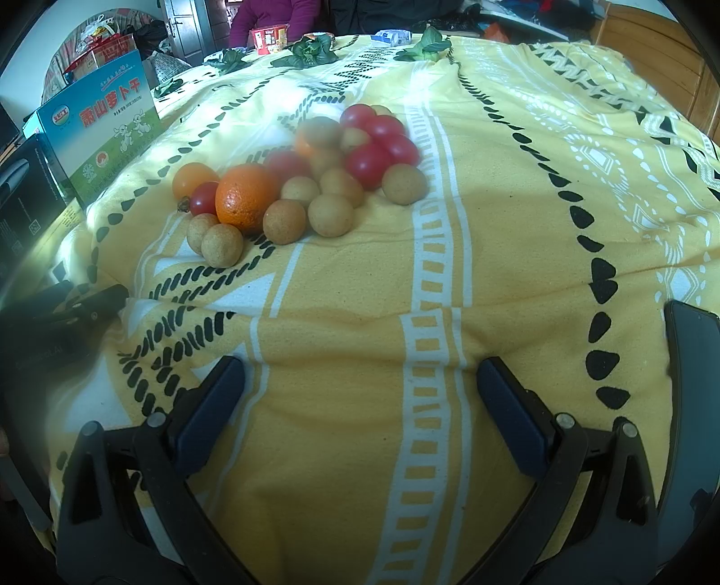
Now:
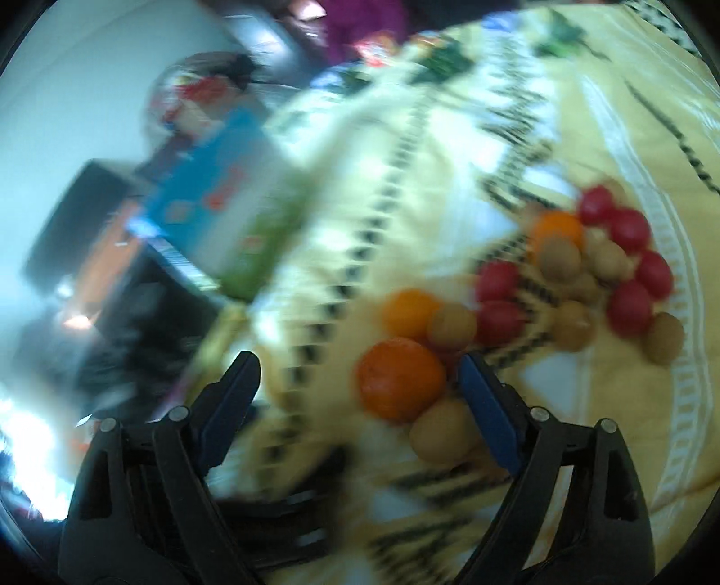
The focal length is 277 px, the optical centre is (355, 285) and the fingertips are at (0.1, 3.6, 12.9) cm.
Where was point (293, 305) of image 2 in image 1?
[115, 192]
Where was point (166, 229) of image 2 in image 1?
[46, 128]
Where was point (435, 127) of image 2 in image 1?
[269, 88]
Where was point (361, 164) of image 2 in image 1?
[202, 110]
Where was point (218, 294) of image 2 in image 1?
[68, 196]
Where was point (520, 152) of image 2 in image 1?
[316, 96]
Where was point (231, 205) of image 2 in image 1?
[98, 123]
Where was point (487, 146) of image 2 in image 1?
[296, 95]
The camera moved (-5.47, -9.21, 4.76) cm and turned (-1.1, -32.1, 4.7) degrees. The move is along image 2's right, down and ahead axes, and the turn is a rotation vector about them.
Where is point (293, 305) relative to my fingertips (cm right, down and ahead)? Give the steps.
Same point in image 1: (115, 192)
Lens distortion: too large to triangulate
Estimated depth ≈ 21.8 cm
Right of the camera = (x - centre x) · depth / focal length = (293 - 355) · 21.8 / 277 = -4.9 cm
Down from the camera = (y - centre y) · depth / focal length = (305 - 285) · 21.8 / 277 = 1.6 cm
Offset = (right, down, depth) - fingertips = (-4.9, 1.6, 21.8) - (0.1, 3.6, 12.9) = (-5.0, -2.0, 8.9) cm
Is that point where the fingertips would close? no
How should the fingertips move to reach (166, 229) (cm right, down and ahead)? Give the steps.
Same point in image 1: (46, 128)
Lens distortion: too large to triangulate
Estimated depth ≈ 20.5 cm
Right of the camera ≈ -17.2 cm
Down from the camera ≈ -5.1 cm
Offset = (right, down, depth) - fingertips = (-17.2, -5.1, 20.5) - (0.1, 3.6, 12.9) = (-17.3, -8.7, 7.6) cm
Is that point where the fingertips would close? no
